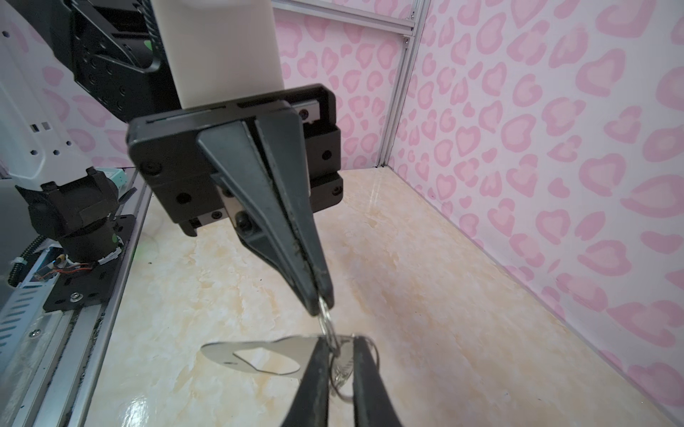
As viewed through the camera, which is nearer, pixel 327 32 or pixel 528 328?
pixel 528 328

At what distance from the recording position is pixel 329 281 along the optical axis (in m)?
0.083

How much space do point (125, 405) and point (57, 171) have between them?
0.281 metres

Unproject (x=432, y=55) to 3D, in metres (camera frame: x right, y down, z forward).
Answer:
(0.266, -0.429, 0.690)

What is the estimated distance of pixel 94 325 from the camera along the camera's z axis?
1.086ft

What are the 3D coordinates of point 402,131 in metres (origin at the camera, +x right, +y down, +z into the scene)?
(0.218, -0.271, 0.833)

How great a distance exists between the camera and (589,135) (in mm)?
412

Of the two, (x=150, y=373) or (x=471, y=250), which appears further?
(x=471, y=250)

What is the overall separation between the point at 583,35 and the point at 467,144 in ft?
0.843

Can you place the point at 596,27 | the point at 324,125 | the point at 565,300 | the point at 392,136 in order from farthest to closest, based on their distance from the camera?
the point at 392,136 > the point at 565,300 > the point at 596,27 > the point at 324,125

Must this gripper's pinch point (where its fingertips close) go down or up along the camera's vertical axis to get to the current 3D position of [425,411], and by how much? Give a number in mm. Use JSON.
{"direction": "down", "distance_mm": 186}

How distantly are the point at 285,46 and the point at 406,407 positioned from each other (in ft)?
2.497

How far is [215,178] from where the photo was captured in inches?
4.26

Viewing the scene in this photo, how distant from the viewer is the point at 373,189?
2.406ft

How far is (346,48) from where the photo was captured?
2.260ft

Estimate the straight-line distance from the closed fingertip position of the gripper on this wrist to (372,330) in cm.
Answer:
31.7

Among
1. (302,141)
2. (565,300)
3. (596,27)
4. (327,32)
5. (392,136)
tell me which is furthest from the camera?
(392,136)

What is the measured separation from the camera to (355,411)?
0.079m

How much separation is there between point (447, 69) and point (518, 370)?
65.6cm

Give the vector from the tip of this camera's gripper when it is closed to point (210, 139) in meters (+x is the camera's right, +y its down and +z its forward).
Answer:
(-0.053, -0.079, 0.005)

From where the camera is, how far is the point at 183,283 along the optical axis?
15.72 inches

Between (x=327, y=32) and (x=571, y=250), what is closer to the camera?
(x=571, y=250)

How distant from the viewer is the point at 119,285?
379 mm

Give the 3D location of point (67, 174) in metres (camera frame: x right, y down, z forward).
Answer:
(-0.357, -0.049, 0.312)

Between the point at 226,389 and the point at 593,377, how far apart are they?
542 millimetres

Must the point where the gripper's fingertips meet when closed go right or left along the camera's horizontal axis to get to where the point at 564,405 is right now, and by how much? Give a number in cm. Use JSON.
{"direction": "right", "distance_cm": 31.5}

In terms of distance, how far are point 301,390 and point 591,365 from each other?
1.828ft
